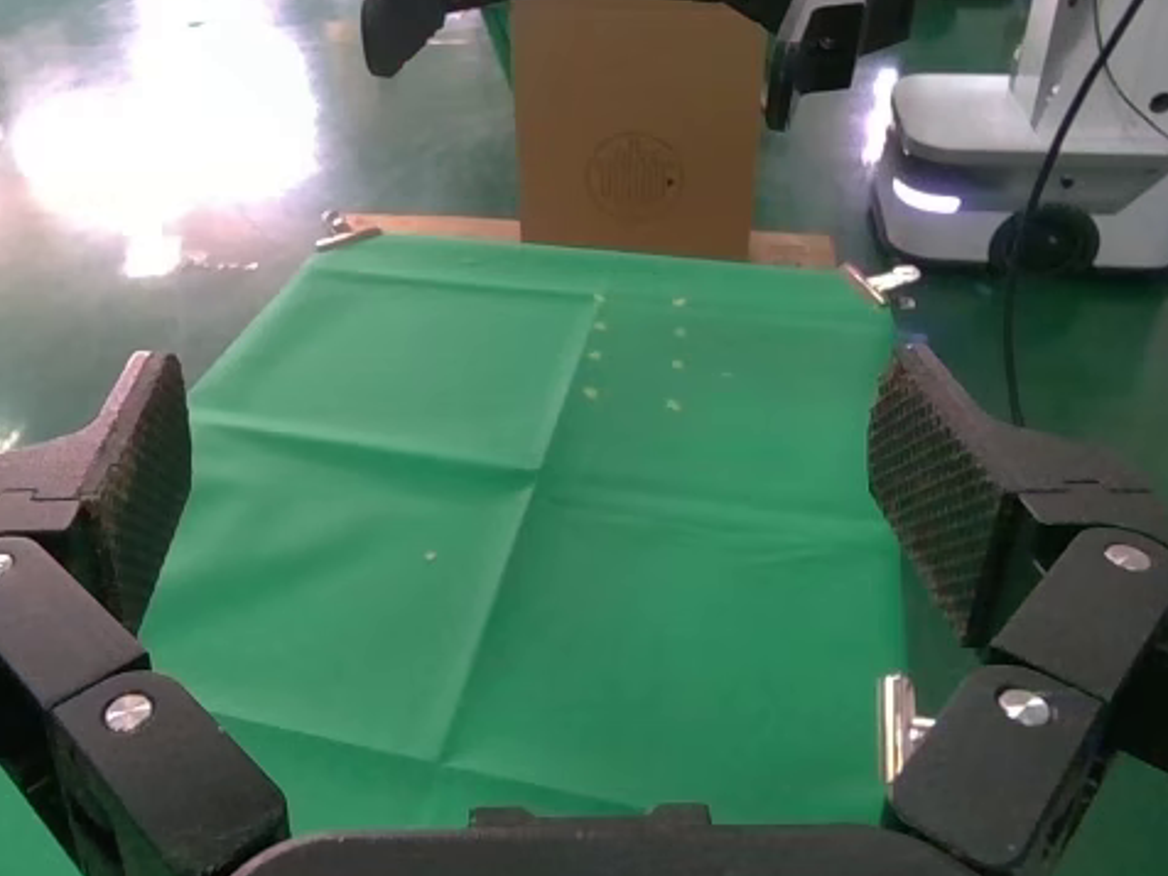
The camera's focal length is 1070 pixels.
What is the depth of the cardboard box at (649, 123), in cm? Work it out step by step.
Actual size ~ 36.4 cm
Edges: (516, 113), (760, 133)
Apparent size = sqrt((760 - 516)**2 + (133 - 113)**2) = 245 px
Distance from the camera = focal length * actual size / apparent size = 1070 * 36.4 / 245 = 159.0 cm
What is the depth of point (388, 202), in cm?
264.6
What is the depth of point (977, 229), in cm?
210.2
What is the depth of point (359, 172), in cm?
279.6
